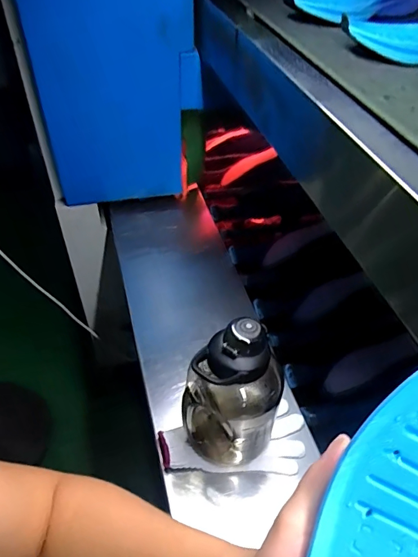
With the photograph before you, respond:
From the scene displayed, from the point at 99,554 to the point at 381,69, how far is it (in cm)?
64.4

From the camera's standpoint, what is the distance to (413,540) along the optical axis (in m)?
0.180

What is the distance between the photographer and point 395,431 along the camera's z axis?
0.641ft

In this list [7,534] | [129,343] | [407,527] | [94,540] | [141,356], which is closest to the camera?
[407,527]

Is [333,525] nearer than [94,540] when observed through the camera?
Yes

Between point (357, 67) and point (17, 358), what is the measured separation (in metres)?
1.147

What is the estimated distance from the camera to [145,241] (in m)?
0.981

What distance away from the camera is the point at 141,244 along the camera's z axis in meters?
0.968

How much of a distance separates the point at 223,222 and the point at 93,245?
34.6cm

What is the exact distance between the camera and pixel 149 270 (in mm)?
929

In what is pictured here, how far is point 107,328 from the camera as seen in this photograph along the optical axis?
120.3 cm

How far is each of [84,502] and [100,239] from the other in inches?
33.28

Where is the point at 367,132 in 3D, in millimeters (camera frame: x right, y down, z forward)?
(151, -131, 452)

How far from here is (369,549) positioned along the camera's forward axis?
18.6cm

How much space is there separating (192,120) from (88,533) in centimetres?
95.0

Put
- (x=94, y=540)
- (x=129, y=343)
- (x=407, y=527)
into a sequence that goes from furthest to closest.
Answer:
(x=129, y=343)
(x=94, y=540)
(x=407, y=527)

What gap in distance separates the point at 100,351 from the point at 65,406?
28.9cm

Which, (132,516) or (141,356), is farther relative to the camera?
(141,356)

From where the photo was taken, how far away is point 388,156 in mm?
424

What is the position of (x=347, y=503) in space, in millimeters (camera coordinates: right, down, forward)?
(68, 111, 197)

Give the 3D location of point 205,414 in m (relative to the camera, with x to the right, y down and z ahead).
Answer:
(-0.005, 0.214, 0.644)

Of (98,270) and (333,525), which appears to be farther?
(98,270)

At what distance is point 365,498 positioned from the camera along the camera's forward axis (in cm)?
19.5
